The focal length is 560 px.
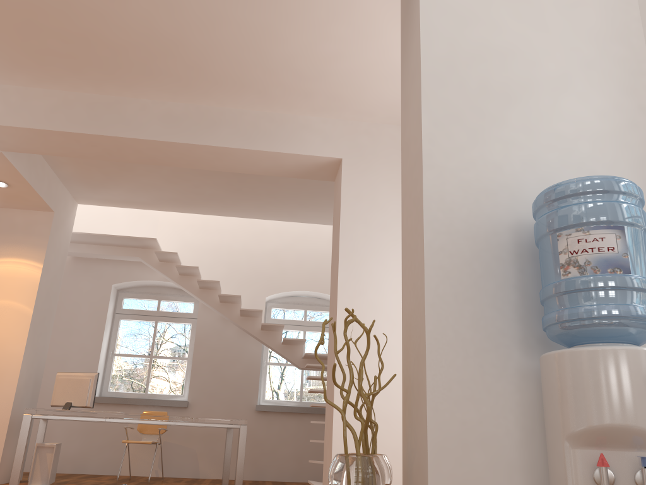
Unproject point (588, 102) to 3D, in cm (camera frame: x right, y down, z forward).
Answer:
(121, -64, 255)

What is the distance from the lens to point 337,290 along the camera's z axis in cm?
469

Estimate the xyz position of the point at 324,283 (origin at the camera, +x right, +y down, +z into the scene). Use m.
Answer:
(0.02, 0.64, 8.77)

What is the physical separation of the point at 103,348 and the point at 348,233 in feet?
16.5

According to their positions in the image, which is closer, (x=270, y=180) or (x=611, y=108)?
(x=611, y=108)

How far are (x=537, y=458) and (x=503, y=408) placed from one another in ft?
0.67

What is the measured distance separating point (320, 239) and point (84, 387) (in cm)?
420

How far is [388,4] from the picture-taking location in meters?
3.81

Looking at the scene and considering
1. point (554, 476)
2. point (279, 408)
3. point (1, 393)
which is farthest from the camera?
point (279, 408)

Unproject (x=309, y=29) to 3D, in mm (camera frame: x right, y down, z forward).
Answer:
(-99, -1546, 4074)

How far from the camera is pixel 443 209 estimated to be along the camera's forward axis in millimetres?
2286

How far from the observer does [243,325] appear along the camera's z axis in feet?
25.4

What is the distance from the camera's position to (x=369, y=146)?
5.14m

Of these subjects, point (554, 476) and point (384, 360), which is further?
point (384, 360)

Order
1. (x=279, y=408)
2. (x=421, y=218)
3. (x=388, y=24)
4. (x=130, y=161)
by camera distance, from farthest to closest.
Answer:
(x=279, y=408)
(x=130, y=161)
(x=388, y=24)
(x=421, y=218)

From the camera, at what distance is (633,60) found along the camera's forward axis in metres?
2.66

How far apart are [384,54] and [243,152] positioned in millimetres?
1538

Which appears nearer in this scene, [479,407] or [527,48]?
[479,407]

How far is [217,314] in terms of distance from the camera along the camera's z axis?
8417 millimetres

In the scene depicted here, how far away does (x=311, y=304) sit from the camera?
29.5 ft

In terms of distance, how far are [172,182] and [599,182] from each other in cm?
553

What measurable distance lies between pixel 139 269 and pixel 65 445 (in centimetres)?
260

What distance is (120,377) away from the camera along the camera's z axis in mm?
9941
